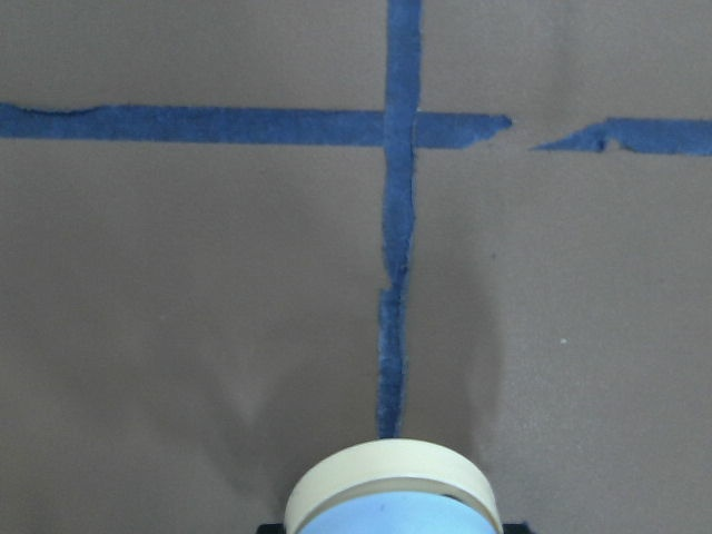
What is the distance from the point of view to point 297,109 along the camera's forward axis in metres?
0.151

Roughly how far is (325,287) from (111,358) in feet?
0.237

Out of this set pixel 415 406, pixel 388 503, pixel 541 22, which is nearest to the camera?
pixel 388 503

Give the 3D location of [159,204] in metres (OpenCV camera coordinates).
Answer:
(-0.059, -0.020, 0.156)

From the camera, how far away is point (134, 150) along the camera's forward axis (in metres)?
0.153

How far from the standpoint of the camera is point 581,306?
16.3cm

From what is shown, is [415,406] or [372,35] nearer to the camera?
[372,35]

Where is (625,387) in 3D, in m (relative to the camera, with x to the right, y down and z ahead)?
(0.088, 0.038, 0.168)

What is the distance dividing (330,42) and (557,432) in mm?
142

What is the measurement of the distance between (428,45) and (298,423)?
0.123 meters

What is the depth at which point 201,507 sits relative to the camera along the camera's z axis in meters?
0.175

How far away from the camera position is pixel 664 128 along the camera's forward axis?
0.153 metres

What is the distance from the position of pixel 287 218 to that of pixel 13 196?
8.3 centimetres

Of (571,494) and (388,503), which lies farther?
(571,494)

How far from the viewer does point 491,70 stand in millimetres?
149

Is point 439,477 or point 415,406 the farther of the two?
point 415,406

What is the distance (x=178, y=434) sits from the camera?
170 millimetres

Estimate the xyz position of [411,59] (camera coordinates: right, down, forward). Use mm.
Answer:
(16, -60, 148)

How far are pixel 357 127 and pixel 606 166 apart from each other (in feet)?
0.247

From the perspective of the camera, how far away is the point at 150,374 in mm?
166

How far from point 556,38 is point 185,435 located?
0.167 m

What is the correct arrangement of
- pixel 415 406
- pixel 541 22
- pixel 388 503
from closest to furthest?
pixel 388 503 < pixel 541 22 < pixel 415 406

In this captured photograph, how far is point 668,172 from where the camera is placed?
155mm
